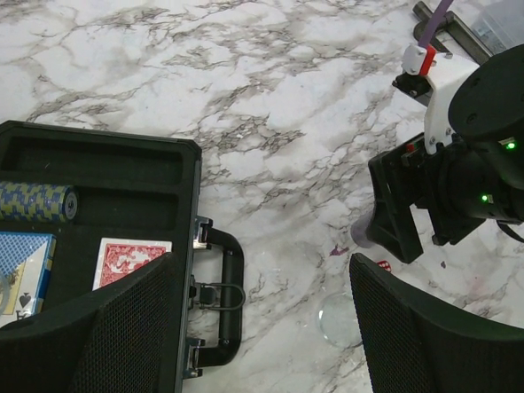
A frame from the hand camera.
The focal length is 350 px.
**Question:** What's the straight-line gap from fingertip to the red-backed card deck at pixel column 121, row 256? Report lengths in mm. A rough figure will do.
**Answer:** About 227 millimetres

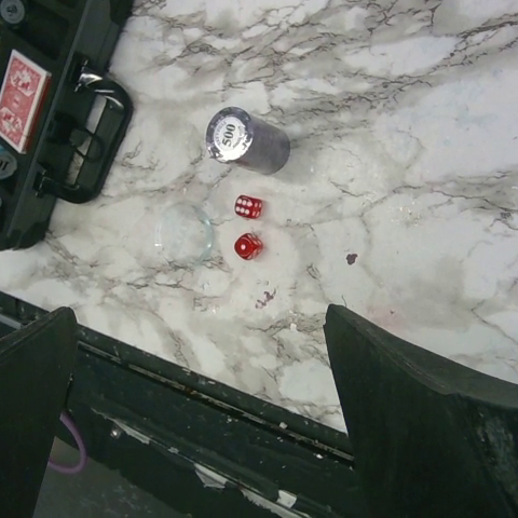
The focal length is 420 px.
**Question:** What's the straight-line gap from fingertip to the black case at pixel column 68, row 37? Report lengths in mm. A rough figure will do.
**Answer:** About 380 millimetres

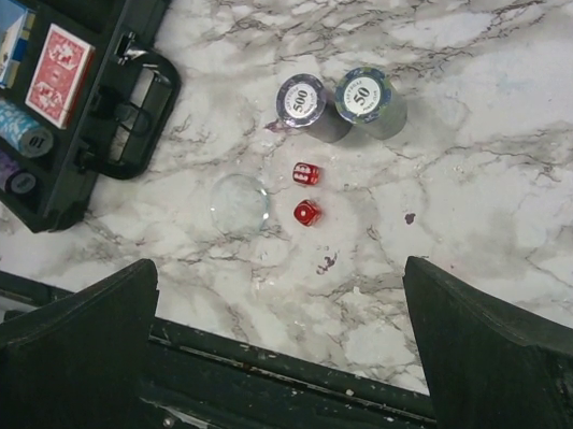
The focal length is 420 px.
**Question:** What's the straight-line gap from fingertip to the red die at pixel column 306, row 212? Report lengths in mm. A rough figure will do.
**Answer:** About 214 millimetres

